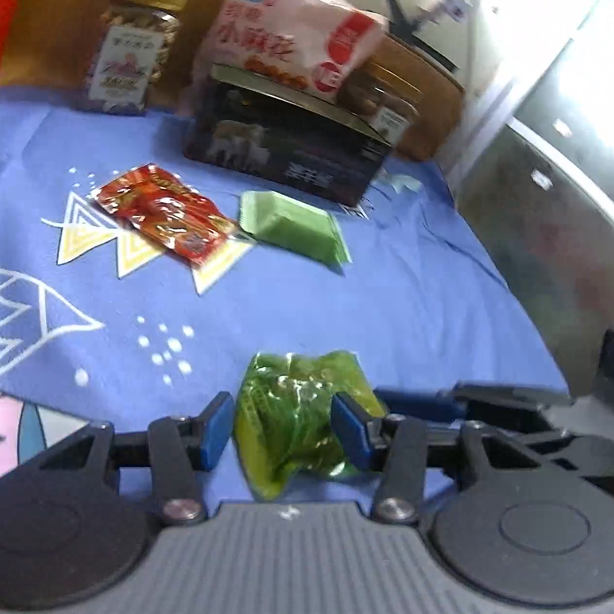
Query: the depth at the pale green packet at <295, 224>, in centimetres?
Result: 26.5 cm
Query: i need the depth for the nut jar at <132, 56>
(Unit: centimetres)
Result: 28.1 cm
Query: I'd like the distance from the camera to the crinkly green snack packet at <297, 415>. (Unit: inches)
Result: 5.9 in
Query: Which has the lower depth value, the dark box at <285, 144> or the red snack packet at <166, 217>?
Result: the red snack packet
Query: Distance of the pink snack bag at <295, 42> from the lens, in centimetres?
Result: 34.9 cm
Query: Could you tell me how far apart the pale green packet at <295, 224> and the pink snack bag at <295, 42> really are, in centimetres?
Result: 27.8 cm
